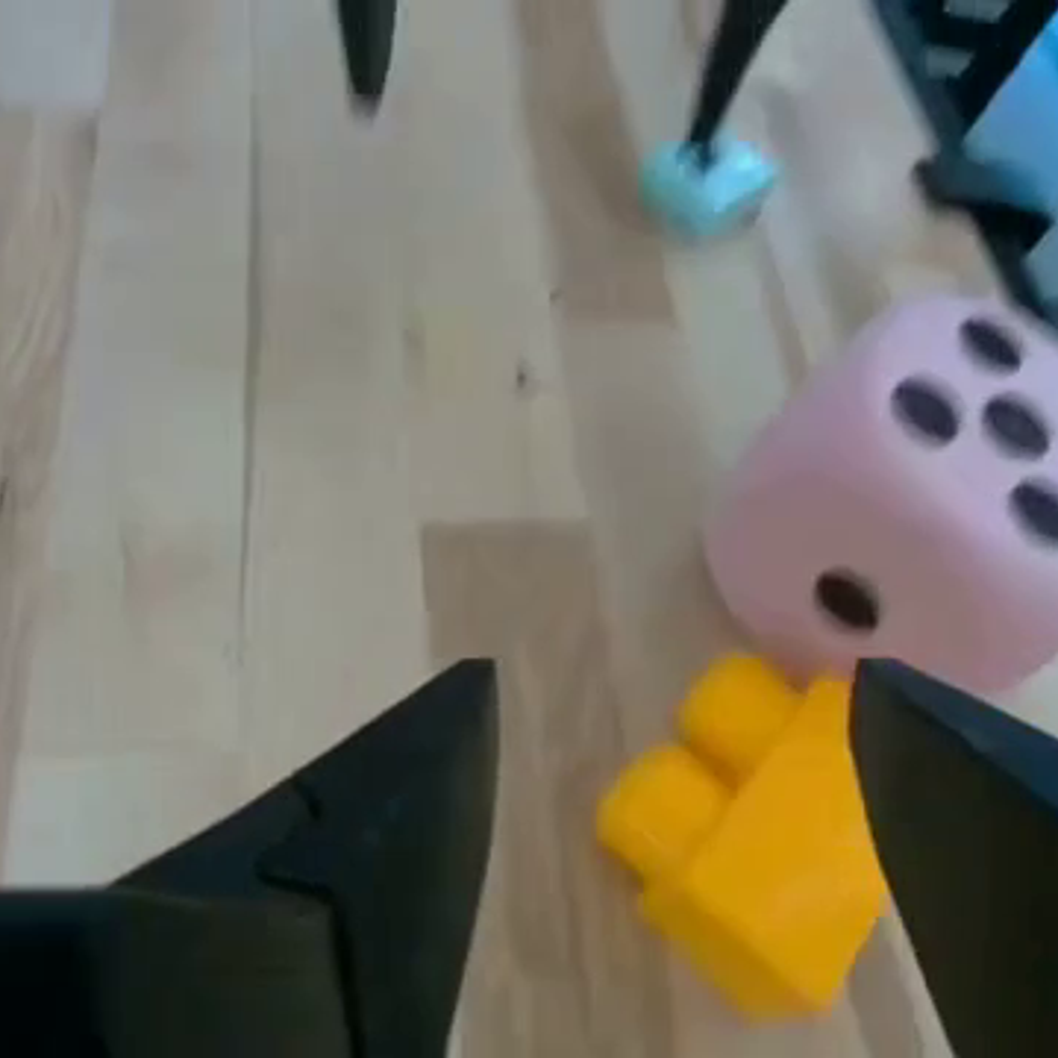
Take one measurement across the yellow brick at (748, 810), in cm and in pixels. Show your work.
Actual size ≈ 5.7 cm
Endpoints: (665, 741), (878, 917)
Apparent size = √((878 - 665)² + (917 - 741)²) = 276 px
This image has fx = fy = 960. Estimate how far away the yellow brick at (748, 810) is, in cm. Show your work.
Distance from the camera = focal length · actual size / apparent size = 960 · 5.7 / 276 = 19.8 cm
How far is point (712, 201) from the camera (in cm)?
32.4
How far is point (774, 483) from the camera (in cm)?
21.8
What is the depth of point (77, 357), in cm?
24.6
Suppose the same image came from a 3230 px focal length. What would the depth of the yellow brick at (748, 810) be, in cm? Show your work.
Distance from the camera = focal length · actual size / apparent size = 3230 · 5.7 / 276 = 66.7 cm
